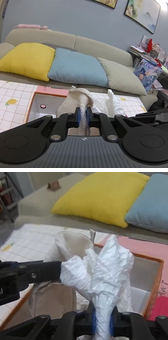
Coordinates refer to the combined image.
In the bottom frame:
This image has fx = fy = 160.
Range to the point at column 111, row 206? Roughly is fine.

around 591 mm

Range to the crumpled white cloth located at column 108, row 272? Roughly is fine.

around 117 mm

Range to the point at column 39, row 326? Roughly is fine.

around 75 mm

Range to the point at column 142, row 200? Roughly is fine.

around 549 mm

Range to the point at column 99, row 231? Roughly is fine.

around 626 mm

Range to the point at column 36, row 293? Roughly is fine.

around 148 mm

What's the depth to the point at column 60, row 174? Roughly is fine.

around 2678 mm

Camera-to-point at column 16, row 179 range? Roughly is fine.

around 2086 mm

